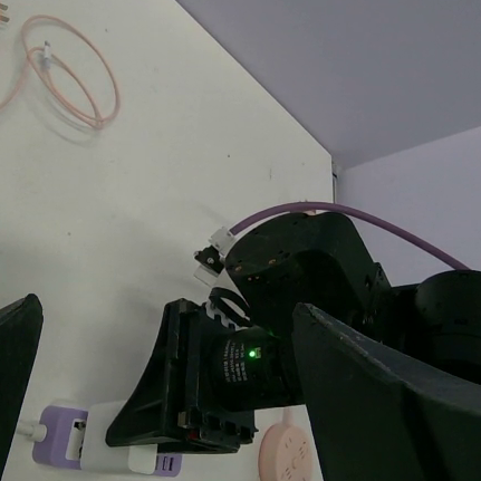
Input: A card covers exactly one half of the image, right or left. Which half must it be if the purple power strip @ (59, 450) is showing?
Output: right
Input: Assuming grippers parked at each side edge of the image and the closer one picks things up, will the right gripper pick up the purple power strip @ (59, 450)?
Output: no
